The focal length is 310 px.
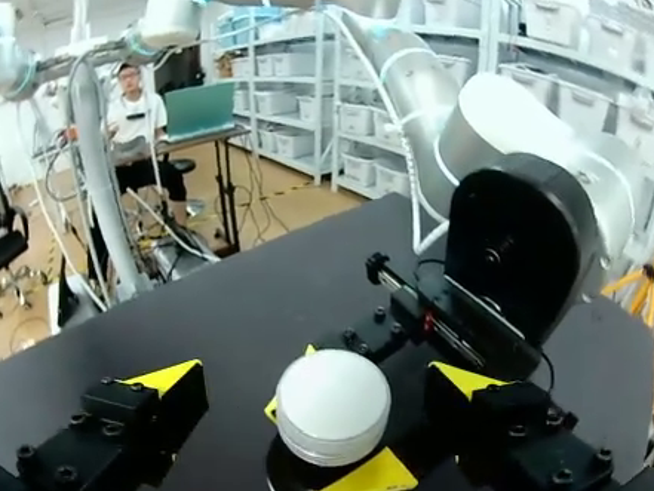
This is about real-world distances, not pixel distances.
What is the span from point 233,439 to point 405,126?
40.1 centimetres

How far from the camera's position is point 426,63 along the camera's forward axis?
14.04 inches

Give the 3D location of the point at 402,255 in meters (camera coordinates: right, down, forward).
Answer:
(0.127, 0.017, 0.514)

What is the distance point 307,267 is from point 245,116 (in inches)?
132.70

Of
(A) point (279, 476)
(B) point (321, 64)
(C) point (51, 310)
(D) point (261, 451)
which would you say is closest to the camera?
(A) point (279, 476)

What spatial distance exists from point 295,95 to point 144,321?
287.4cm

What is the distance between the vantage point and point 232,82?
129.0 cm

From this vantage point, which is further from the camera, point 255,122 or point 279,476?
point 255,122

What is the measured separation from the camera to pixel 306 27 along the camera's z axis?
216.8 centimetres

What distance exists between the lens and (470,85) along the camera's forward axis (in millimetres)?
239

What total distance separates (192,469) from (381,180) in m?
2.073

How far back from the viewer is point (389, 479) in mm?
89

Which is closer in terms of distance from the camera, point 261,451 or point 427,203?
point 261,451

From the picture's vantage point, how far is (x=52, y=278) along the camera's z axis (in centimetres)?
171.6

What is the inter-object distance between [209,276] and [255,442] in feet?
0.918

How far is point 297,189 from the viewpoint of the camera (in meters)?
2.625

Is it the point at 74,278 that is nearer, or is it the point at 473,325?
the point at 473,325

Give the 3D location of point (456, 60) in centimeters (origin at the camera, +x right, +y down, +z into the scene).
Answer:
(73.1, -105.2, 143.1)

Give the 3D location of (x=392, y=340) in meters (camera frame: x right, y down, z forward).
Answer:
(0.032, 0.046, 0.145)

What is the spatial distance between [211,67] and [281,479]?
461.0cm

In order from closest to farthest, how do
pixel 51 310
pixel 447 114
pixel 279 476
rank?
pixel 279 476, pixel 447 114, pixel 51 310

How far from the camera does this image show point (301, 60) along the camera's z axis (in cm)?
240.9

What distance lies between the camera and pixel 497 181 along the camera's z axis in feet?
0.344
